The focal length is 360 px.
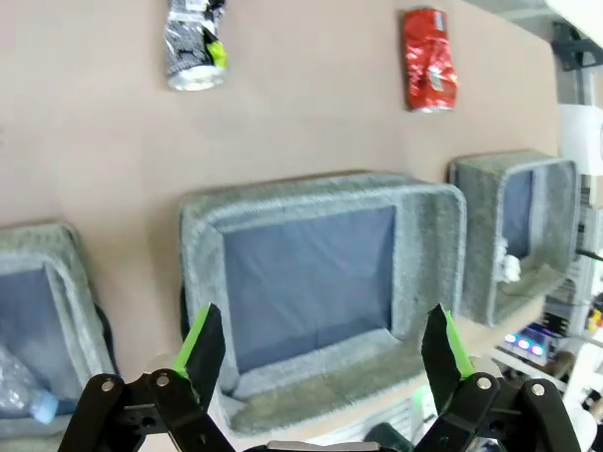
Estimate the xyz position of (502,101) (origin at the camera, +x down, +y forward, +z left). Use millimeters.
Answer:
(-200, 493, -321)

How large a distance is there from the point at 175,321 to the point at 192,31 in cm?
26.3

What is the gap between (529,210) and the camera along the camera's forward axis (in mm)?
565

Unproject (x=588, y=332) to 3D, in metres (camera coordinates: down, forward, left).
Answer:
(0.517, 1.305, -1.392)

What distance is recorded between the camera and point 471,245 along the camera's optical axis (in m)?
0.44

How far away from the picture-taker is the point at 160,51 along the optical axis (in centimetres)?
27.8

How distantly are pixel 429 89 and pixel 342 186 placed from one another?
16.8cm

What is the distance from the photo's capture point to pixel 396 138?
408mm

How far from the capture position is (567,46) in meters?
2.14

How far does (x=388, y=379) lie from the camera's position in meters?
0.38

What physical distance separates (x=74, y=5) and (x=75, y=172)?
15.3 centimetres

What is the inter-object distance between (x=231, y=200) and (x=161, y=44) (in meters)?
0.16

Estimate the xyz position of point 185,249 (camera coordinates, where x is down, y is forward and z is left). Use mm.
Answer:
(17, 247, 82)

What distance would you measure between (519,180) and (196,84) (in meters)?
0.52

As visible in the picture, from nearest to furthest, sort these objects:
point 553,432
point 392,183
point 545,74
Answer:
point 553,432, point 392,183, point 545,74

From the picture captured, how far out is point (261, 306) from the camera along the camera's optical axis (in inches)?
14.18

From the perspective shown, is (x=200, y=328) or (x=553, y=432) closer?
(x=553, y=432)

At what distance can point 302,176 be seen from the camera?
0.36m

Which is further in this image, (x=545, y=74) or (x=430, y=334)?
(x=545, y=74)

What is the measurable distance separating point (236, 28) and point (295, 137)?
0.403 feet

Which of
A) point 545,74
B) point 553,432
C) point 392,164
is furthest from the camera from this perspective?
point 545,74

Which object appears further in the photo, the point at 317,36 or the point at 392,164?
the point at 392,164

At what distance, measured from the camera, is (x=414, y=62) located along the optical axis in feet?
1.23
